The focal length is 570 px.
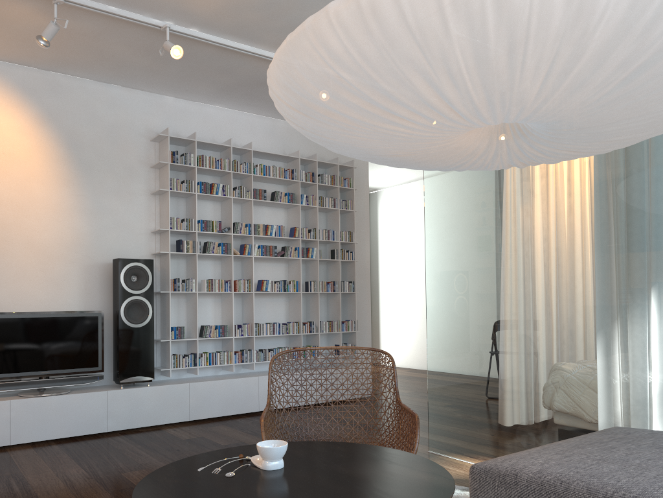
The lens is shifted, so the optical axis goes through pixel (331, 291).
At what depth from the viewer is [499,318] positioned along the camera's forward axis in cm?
322

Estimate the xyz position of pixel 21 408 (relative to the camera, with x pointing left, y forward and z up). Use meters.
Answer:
(2.14, 3.95, -0.80)

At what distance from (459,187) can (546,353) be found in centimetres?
112

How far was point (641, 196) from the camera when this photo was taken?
8.51 feet

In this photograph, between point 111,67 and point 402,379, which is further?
point 402,379

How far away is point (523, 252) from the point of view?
3094 mm

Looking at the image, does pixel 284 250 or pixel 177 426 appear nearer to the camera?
pixel 177 426

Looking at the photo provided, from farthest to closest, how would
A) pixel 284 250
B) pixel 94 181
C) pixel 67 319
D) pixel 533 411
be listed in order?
pixel 284 250, pixel 94 181, pixel 67 319, pixel 533 411

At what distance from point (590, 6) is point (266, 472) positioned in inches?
54.0

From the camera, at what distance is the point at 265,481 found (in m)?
1.53

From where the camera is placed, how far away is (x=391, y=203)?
884 cm

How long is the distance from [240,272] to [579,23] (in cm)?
441

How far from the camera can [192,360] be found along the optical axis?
485cm

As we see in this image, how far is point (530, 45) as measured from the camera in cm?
125

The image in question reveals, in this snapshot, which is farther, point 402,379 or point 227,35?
point 402,379

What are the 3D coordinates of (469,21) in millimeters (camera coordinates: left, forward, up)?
(-293, 1214, 573)

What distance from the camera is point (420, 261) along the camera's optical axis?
8.33 metres

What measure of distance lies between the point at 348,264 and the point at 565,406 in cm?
336

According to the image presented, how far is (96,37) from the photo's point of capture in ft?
12.8

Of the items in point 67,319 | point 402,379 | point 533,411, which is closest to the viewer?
point 533,411

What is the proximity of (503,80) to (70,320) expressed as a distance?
12.6 ft

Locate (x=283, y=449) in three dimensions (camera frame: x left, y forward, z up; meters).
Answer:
(0.14, 1.64, -0.45)

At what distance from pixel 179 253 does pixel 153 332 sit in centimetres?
71
